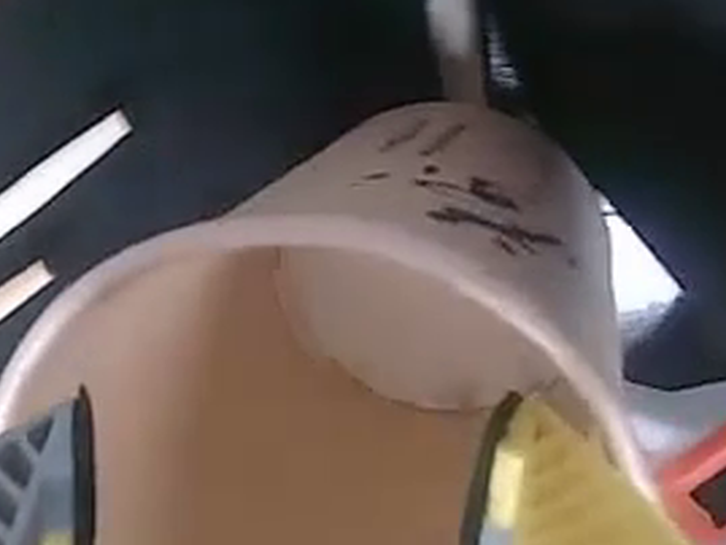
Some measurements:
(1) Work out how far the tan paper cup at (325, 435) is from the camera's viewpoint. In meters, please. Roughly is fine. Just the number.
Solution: 0.21
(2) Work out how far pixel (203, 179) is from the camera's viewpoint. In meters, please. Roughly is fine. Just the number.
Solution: 0.21
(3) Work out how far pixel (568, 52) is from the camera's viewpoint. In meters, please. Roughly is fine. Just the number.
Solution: 0.20
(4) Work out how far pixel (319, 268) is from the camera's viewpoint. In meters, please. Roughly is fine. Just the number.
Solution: 0.22
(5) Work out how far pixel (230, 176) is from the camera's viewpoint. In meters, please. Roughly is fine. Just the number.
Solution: 0.21
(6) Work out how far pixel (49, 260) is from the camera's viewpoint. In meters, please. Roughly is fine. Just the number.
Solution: 0.21
